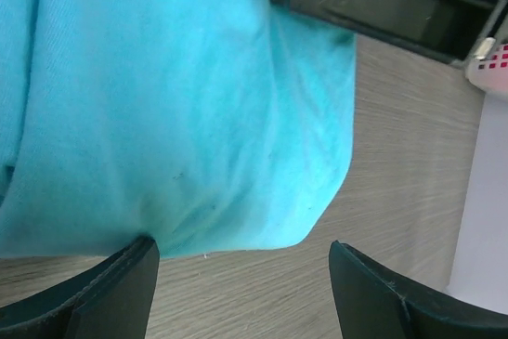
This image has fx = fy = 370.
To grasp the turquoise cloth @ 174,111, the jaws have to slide left.
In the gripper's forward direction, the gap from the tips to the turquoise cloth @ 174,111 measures 3.1 cm.
